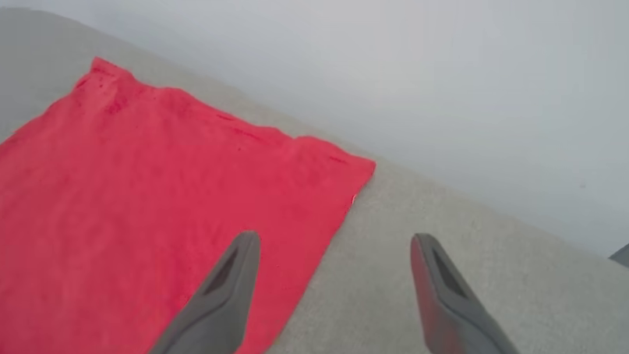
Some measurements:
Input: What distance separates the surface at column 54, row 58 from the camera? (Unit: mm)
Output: 462 millimeters
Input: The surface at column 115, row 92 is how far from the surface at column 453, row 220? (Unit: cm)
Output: 38.4 centimeters
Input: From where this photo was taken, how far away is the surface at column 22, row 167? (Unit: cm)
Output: 35.9 centimeters
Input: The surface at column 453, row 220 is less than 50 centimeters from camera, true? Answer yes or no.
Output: Yes
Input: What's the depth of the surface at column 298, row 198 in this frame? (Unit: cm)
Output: 36.1 centimeters
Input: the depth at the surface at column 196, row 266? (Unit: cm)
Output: 30.7 centimeters
